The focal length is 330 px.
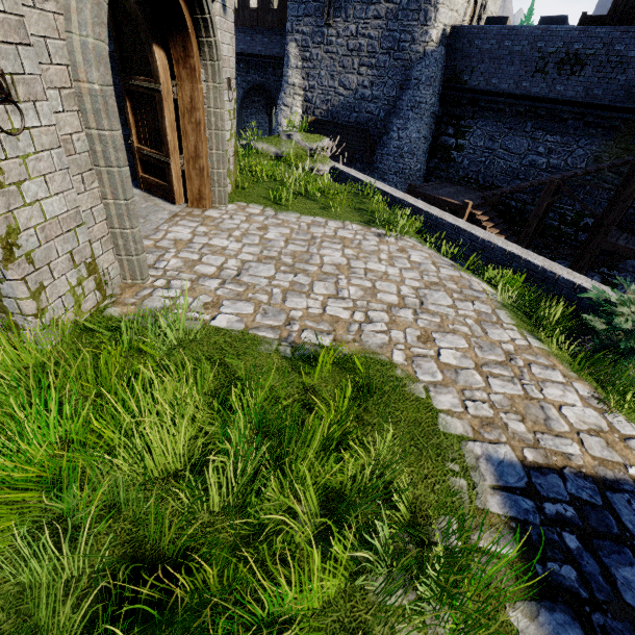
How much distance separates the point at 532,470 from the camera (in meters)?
2.93

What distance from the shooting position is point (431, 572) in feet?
6.83

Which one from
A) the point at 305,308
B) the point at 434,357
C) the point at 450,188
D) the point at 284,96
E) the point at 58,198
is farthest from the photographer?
the point at 284,96

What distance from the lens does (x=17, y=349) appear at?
3.28 meters

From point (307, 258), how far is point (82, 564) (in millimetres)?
4632

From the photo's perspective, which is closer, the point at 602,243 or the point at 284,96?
the point at 602,243

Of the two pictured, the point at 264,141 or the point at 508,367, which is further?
the point at 264,141

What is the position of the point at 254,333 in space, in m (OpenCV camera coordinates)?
(-0.75, 0.19, 3.95)

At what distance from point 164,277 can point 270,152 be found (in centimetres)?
884

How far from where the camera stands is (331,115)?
2126 cm

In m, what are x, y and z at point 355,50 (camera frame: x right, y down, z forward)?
(2.16, -15.29, 18.85)

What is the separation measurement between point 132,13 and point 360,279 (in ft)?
18.8

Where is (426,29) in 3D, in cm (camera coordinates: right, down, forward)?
(545, -1447, 1657)

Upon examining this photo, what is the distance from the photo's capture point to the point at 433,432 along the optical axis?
10.3 ft

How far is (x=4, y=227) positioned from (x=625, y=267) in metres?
21.9

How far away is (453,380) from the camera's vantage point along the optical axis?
371 cm

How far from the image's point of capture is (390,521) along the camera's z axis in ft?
8.11

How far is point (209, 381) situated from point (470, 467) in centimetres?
243

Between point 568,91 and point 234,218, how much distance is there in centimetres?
1734

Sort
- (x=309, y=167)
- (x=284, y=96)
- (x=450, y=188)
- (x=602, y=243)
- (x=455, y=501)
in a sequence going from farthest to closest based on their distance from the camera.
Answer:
(x=284, y=96)
(x=450, y=188)
(x=602, y=243)
(x=309, y=167)
(x=455, y=501)

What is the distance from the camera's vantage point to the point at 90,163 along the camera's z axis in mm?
3512

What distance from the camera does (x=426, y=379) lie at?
3.67m
